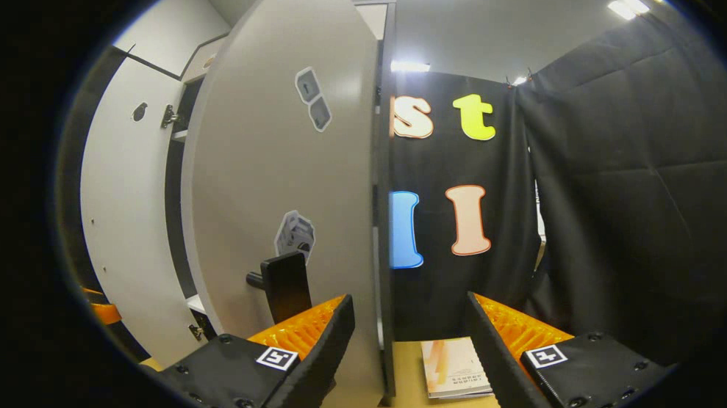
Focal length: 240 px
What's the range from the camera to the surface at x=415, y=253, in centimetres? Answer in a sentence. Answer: The distance from the camera to the surface at x=415, y=253 is 81.9 centimetres.
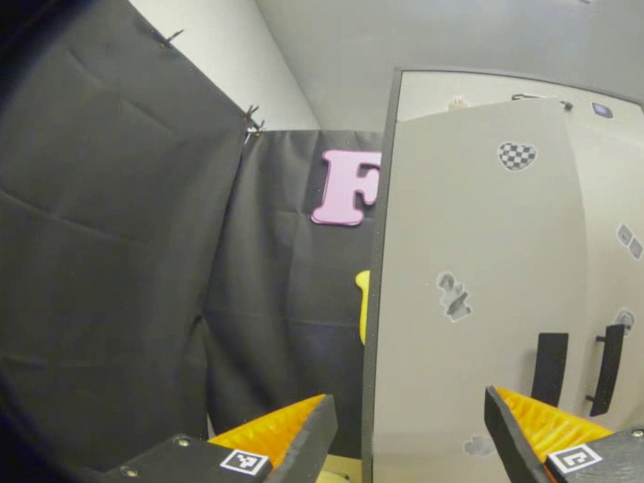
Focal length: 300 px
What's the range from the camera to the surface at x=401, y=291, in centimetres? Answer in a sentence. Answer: The distance from the camera to the surface at x=401, y=291 is 35.3 centimetres.
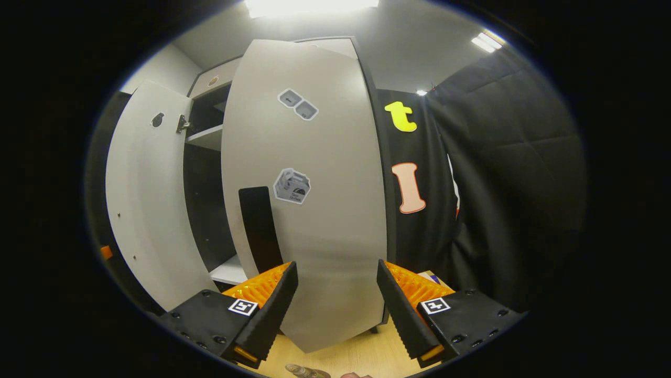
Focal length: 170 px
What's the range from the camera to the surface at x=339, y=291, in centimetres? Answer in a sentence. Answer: The distance from the camera to the surface at x=339, y=291 is 29.3 centimetres.
